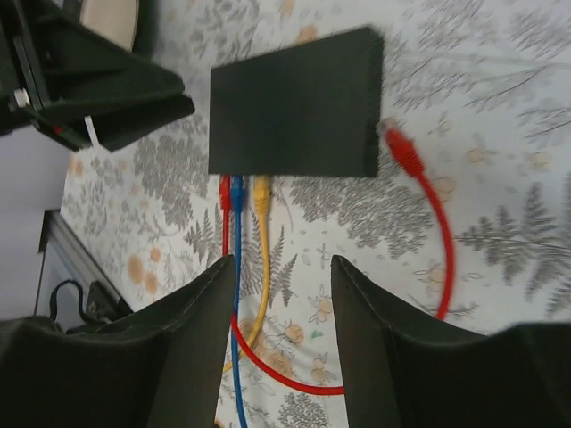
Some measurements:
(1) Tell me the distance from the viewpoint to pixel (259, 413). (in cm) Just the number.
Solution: 34
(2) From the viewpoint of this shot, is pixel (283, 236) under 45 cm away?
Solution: yep
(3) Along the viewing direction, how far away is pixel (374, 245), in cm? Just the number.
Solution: 26
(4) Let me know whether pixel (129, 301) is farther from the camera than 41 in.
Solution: nope
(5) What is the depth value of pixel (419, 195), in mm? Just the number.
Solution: 237
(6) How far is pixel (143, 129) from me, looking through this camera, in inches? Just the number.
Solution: 11
